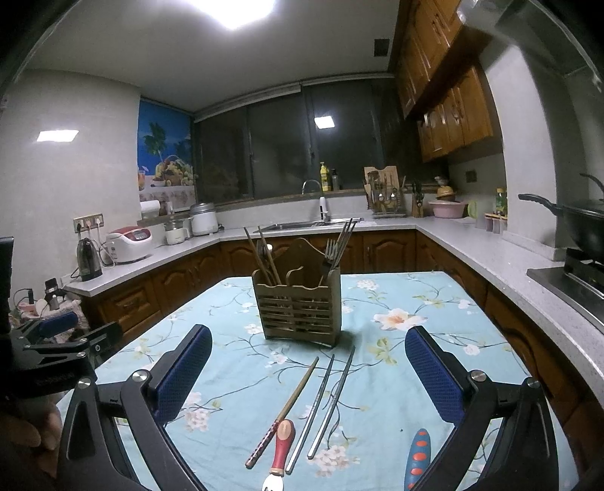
(1) Tell me the distance from the viewpoint to pixel 175,124.
Options: 1.91 m | 5.98 m | 3.38 m | 10.58 m
Solution: 1.91 m
(2) Tell me the distance from the viewpoint to pixel 179,270.
Options: 1.29 m | 0.61 m
Solution: 1.29 m
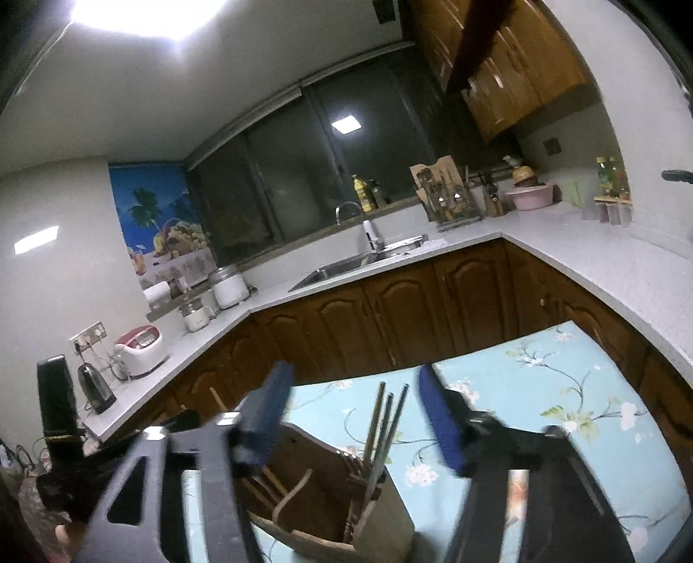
(3) Tell me the distance from the viewpoint to pixel 415,224.
Options: 3.22 m | 1.64 m | 0.43 m | 0.84 m
Solution: 1.64 m
(4) Tell me the distance from the viewpoint to pixel 339,315.
Options: 1.39 m | 0.72 m
Solution: 1.39 m
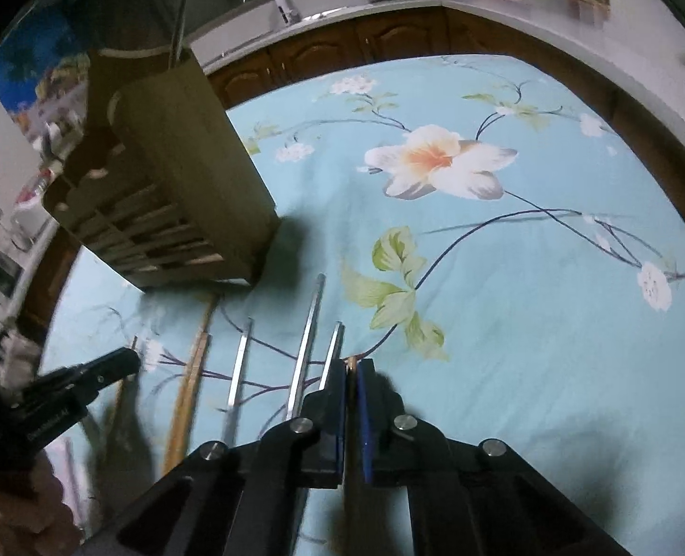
(5) Tell me the distance from the viewpoint to pixel 217,154.
Options: 0.22 m | 0.14 m
Solution: 0.14 m
(6) Tell me the distance from the viewpoint to pixel 465,353.
Options: 0.12 m | 0.08 m
Solution: 0.12 m
